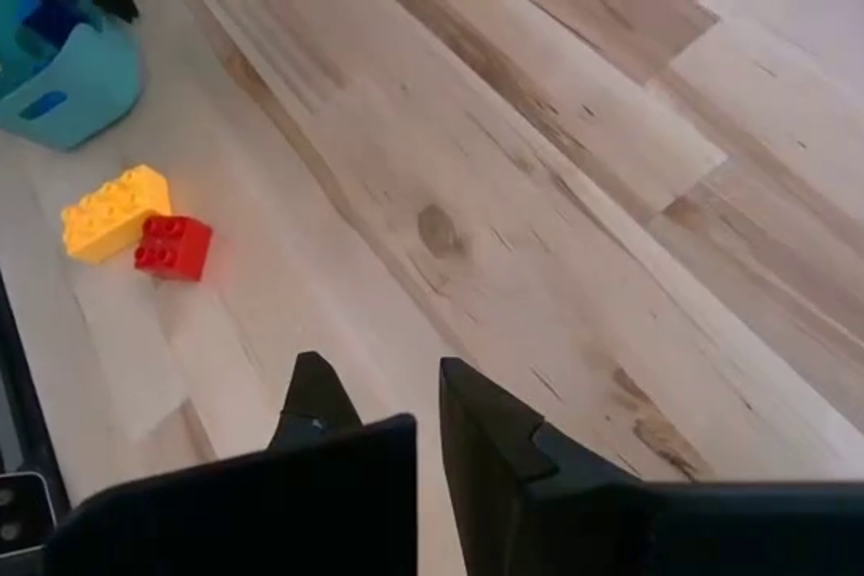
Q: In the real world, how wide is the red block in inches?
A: Approximately 1.4 inches.
